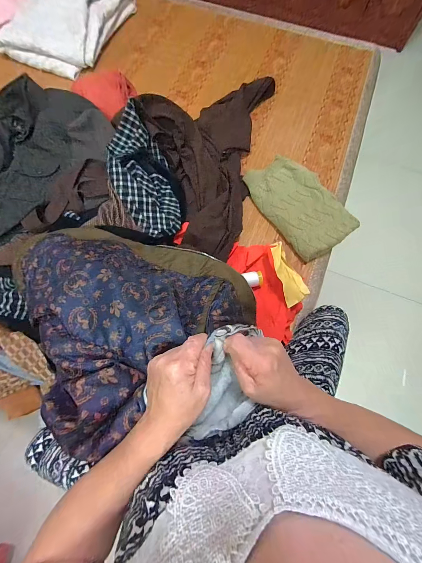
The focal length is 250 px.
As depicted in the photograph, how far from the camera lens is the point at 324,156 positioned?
0.870 meters

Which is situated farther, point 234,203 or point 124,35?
point 124,35

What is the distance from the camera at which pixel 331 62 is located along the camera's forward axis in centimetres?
101.9

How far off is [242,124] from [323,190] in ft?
1.232

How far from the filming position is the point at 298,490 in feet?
0.650

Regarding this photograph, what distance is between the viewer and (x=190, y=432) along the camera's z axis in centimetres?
31.4

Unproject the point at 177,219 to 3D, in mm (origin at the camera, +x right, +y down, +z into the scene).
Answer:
(-93, -172, 682)

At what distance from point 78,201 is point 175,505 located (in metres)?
0.659

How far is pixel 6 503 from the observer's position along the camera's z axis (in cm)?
94.5

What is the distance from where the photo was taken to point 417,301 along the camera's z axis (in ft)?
3.902

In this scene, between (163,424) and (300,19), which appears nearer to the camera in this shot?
(163,424)

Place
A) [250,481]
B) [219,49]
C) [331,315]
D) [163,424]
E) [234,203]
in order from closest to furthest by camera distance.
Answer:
[250,481] → [163,424] → [331,315] → [234,203] → [219,49]

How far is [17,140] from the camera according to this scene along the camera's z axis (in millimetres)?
707

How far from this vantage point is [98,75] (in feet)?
2.412

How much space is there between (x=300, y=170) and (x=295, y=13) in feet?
5.365

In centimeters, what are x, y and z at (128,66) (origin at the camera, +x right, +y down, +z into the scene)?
(-33.5, -87.3, 99.8)

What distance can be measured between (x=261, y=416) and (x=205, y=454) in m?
0.076

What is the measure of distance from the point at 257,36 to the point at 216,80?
30.2 centimetres

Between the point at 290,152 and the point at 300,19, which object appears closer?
the point at 290,152

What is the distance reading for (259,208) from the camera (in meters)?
0.792

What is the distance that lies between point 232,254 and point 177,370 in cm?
49.2

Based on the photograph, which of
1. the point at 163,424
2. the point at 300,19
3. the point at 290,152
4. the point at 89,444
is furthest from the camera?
the point at 300,19

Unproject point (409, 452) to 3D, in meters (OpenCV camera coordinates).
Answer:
(0.223, 0.192, 0.276)
